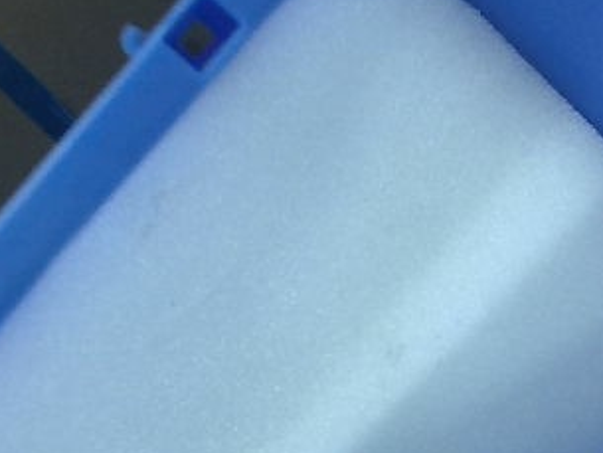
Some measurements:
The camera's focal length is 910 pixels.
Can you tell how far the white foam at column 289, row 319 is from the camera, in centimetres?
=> The white foam at column 289, row 319 sits about 24.3 cm away.
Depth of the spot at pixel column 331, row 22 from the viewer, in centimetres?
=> 22.9 cm, roughly.
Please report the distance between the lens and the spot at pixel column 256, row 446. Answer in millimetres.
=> Looks like 248 mm.
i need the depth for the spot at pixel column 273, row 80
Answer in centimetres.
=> Estimated at 22.9 cm.
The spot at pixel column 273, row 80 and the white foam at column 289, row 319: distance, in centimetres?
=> The distance is about 6.3 cm.
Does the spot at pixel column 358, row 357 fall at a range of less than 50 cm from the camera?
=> yes
